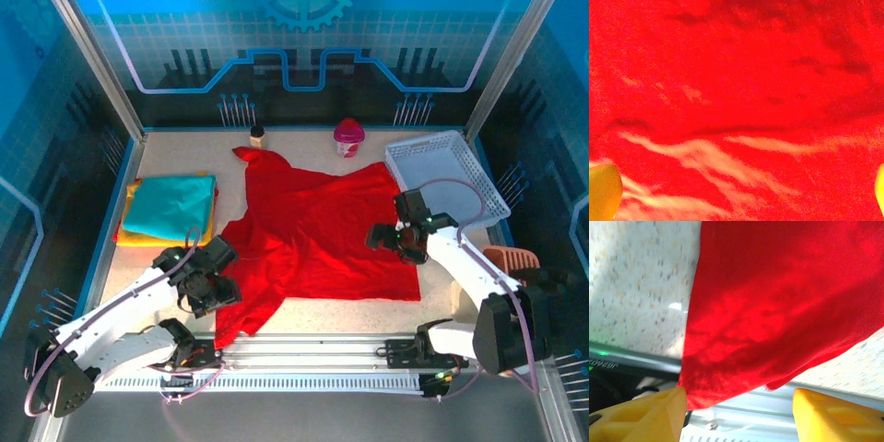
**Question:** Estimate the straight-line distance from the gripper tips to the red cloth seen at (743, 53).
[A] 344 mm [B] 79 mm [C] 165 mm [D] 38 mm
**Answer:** B

